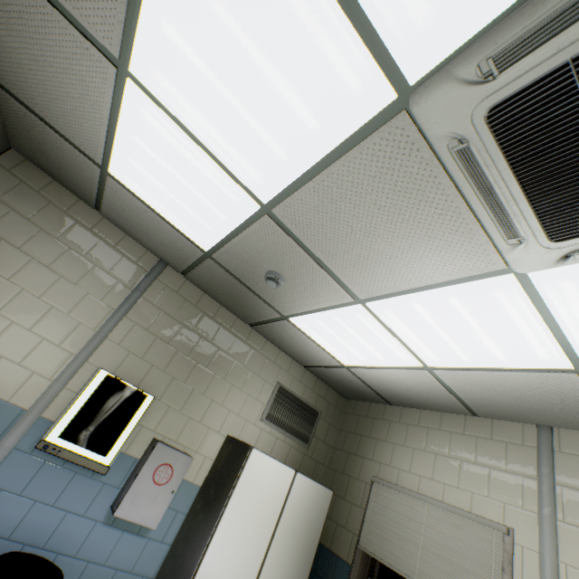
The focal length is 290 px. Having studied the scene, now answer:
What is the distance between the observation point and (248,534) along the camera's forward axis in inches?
101

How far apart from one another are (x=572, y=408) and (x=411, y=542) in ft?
5.99

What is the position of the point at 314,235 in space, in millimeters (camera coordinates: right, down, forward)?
(160, -346, 1859)

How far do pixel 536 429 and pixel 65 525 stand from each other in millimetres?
4063

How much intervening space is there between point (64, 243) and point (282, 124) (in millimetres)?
2464

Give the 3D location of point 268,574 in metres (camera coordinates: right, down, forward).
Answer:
(-0.19, 2.56, 2.60)

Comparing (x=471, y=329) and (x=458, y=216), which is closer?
(x=458, y=216)

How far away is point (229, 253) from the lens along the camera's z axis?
8.10 ft

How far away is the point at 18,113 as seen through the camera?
2145mm

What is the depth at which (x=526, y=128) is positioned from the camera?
3.10 feet

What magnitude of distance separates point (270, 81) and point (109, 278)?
2.46m

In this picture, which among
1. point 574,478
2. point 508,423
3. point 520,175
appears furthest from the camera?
point 508,423

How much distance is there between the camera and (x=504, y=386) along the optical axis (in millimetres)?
2322

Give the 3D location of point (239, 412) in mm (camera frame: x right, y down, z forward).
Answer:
(-581, 1429, 3350)

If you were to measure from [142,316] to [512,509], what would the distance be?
12.2 ft

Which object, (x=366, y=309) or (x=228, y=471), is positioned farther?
(x=228, y=471)

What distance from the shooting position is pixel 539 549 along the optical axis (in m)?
2.11

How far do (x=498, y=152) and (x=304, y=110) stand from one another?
0.77 metres

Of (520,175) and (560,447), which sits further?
(560,447)

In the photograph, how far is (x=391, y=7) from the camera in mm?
906

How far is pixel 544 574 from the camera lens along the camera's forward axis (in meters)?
2.03

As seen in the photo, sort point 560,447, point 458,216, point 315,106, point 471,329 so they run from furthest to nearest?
point 560,447, point 471,329, point 458,216, point 315,106

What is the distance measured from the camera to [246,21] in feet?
3.59
